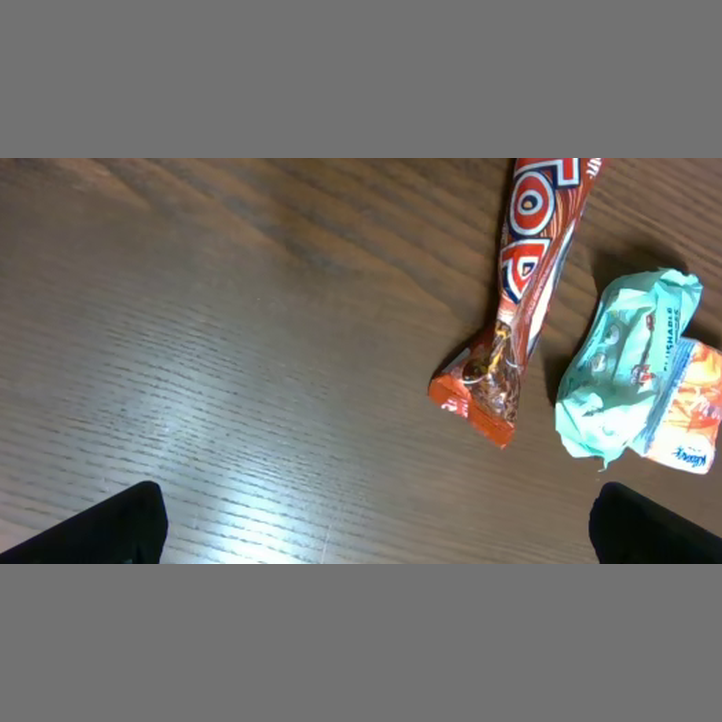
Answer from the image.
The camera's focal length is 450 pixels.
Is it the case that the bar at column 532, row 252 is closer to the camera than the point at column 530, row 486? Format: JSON {"estimate": true}
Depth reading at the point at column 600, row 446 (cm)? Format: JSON {"estimate_cm": 24.4}
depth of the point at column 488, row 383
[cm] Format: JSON {"estimate_cm": 22.7}
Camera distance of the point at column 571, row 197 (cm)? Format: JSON {"estimate_cm": 21.0}
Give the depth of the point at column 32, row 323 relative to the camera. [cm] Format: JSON {"estimate_cm": 22.1}
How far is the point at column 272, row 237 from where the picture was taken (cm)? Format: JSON {"estimate_cm": 22.8}
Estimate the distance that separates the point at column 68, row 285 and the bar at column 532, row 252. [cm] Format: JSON {"estimate_cm": 22.7}
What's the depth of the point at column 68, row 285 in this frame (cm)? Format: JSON {"estimate_cm": 22.0}
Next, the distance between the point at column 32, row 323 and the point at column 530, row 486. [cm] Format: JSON {"estimate_cm": 29.3}
